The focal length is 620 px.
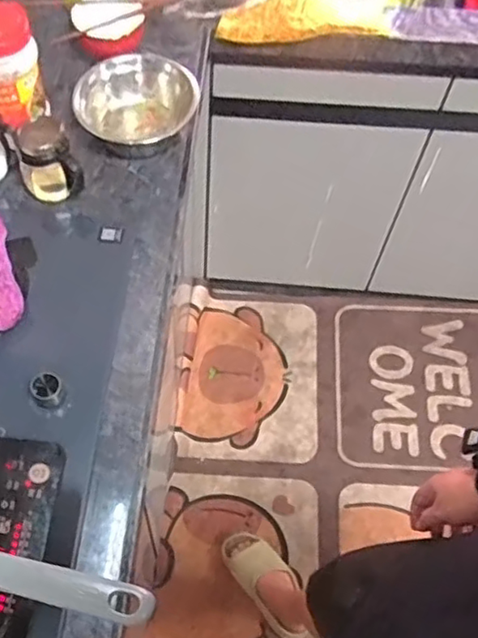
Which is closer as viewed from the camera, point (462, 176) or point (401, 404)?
point (462, 176)

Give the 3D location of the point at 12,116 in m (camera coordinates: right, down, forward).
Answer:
(-0.352, -0.296, 1.031)

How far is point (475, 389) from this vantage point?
5.844ft

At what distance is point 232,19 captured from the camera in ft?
4.19

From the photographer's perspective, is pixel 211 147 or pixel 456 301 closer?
pixel 211 147

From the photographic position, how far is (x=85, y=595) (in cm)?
46.1

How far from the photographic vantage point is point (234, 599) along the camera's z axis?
4.619 ft

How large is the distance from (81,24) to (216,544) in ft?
3.61

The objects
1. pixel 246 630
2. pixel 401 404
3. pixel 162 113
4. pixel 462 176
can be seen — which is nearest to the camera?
pixel 162 113

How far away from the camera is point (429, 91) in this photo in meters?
1.36

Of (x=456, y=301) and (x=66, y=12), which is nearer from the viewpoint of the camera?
(x=66, y=12)

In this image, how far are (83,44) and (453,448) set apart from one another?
126.6 cm

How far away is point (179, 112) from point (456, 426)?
1.07 m

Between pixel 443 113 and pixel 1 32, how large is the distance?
0.84 m

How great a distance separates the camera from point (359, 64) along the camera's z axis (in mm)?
1309

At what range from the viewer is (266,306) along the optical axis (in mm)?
1883

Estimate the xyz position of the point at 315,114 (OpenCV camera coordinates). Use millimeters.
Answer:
(146, -387, 1430)

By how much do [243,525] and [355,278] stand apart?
746 millimetres

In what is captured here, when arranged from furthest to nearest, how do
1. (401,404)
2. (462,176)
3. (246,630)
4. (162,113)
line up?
(401,404), (462,176), (246,630), (162,113)

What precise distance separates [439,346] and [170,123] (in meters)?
1.06

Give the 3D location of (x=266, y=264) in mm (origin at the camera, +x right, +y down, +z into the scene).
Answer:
(69, -127, 1806)

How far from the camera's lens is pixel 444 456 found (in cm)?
167.1

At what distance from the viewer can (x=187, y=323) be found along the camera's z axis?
1755 millimetres
